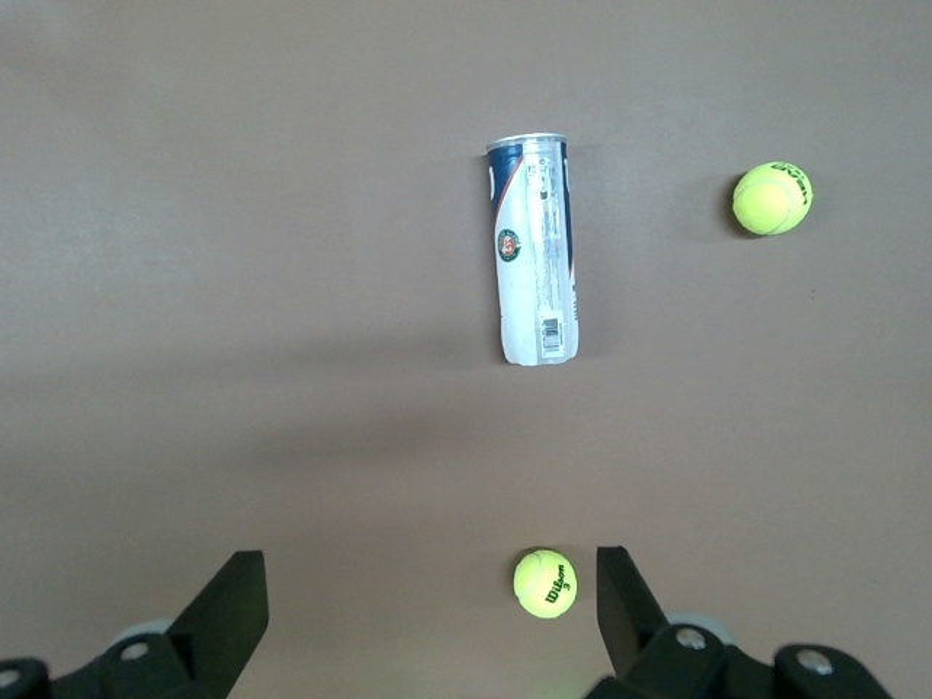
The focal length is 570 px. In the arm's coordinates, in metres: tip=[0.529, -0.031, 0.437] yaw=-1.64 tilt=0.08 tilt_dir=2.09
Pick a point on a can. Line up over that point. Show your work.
Can: at (532, 236)
Spot straight below the gripper: (482, 341)
Error right in the picture ≈ 0.048 m
Error up in the picture ≈ 0.106 m
Picture right, in the arm's axes = (cos(yaw), sin(yaw)) = (cos(-1.64), sin(-1.64)) = (-0.069, -0.998)
Picture up, in the arm's axes = (-sin(yaw), cos(yaw)) = (0.998, -0.069)
Move = error right × picture right + error up × picture up = 0.048 × (-0.069, -0.998) + 0.106 × (0.998, -0.069) = (0.102, -0.055) m
Target = tip + move = (0.529, -0.031) + (0.102, -0.055) = (0.631, -0.086) m
Length of the move = √(0.102² + (-0.055)²) = 0.116 m
Lined up before the move (within 0.02 m)? 0.116 ≥ 0.02, so no
